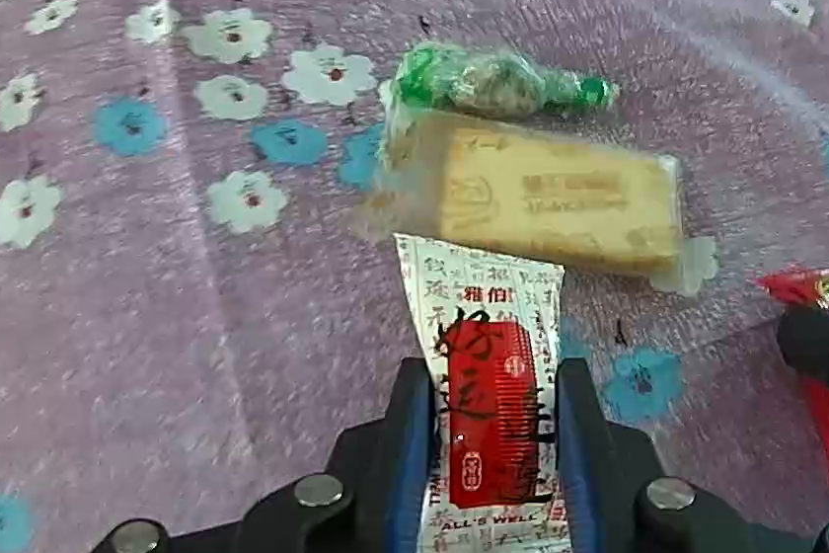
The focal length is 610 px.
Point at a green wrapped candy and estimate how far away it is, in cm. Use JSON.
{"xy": [496, 85], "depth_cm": 16.8}
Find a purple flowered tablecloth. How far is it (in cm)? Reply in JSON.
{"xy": [102, 268], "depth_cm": 13.4}
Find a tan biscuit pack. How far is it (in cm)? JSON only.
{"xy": [556, 198], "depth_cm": 15.5}
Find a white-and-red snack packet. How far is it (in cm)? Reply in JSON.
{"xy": [487, 307], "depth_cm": 11.9}
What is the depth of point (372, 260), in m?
0.15
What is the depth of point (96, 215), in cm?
13.9
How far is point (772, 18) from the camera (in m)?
0.23
